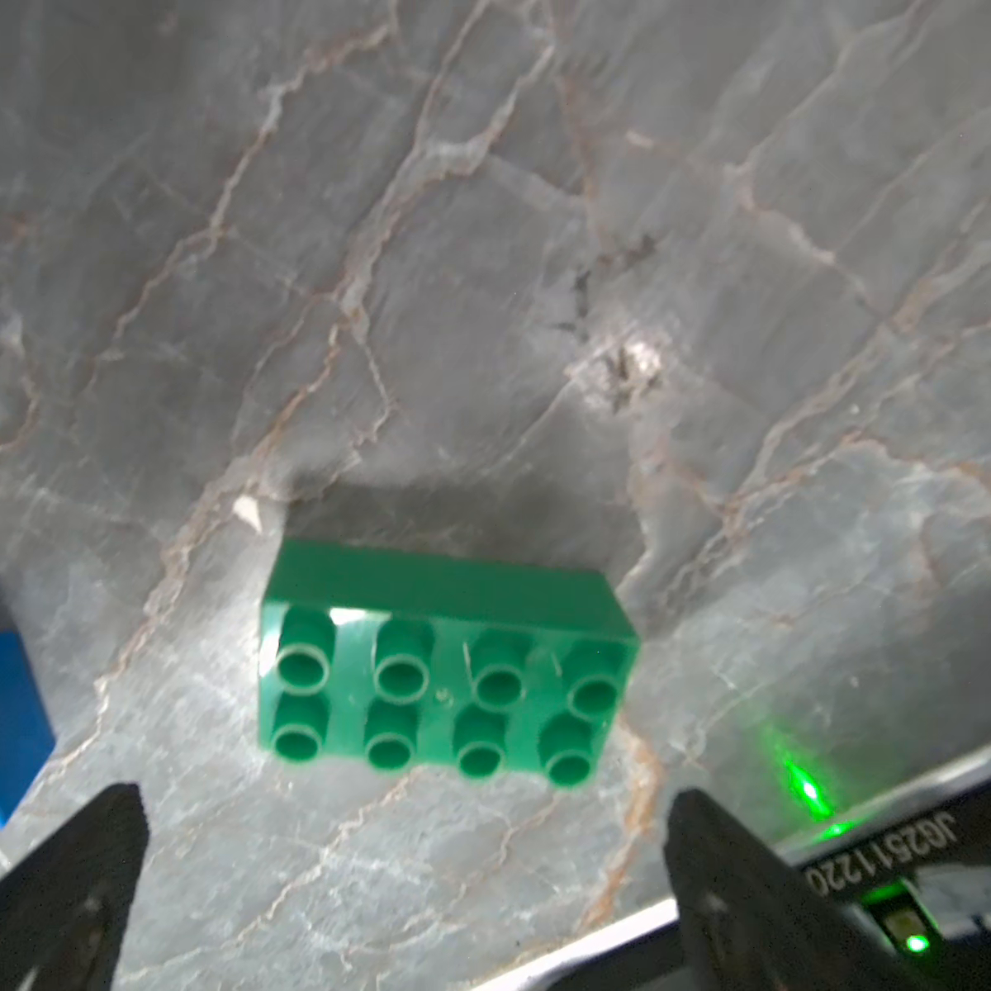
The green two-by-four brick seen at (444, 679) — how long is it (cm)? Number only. 6.1
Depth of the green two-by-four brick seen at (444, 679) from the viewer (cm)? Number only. 9.7
